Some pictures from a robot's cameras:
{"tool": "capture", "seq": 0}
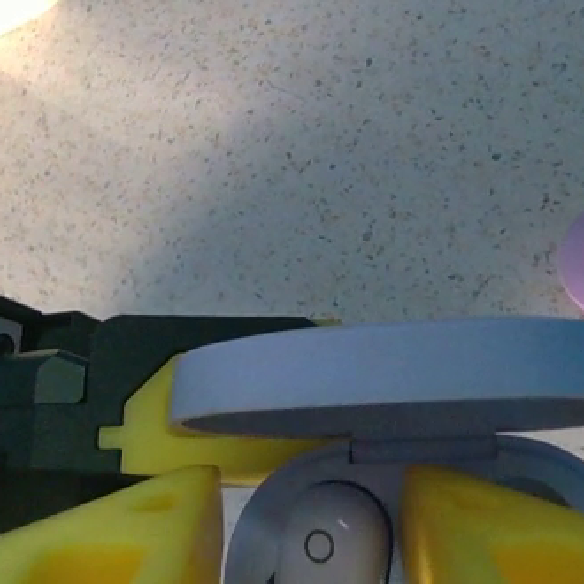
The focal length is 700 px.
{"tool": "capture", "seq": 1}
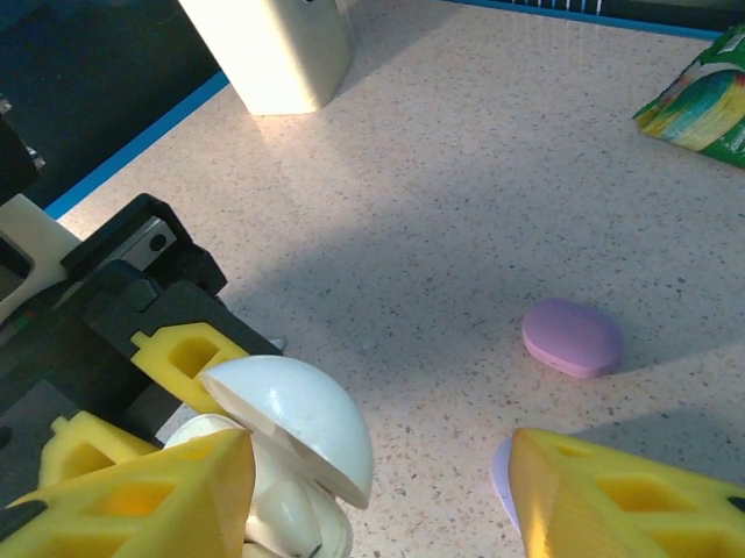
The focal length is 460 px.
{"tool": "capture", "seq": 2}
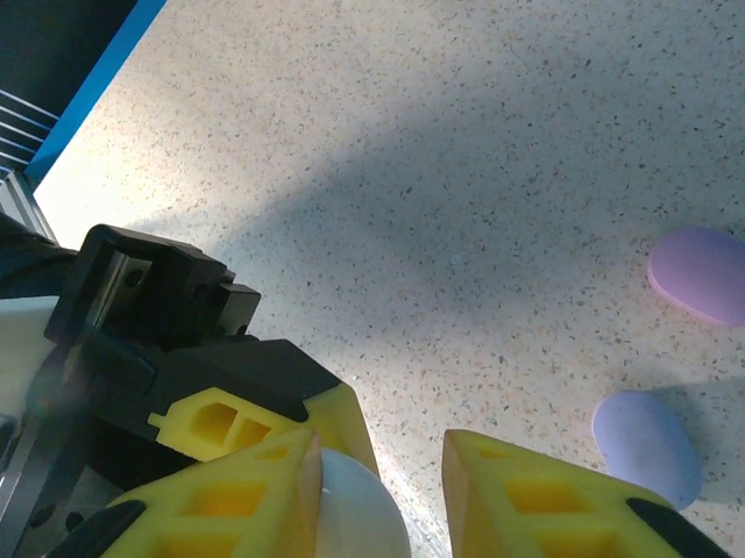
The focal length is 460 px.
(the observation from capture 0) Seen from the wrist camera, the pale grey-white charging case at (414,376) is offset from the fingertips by 1.0 centimeters right.
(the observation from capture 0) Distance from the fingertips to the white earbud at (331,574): 0.9 centimeters.
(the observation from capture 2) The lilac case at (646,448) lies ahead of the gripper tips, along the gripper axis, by 9.7 centimeters.
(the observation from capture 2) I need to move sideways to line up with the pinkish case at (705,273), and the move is 16.4 centimeters right.
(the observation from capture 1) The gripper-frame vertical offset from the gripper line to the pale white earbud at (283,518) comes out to 1.3 centimeters down.
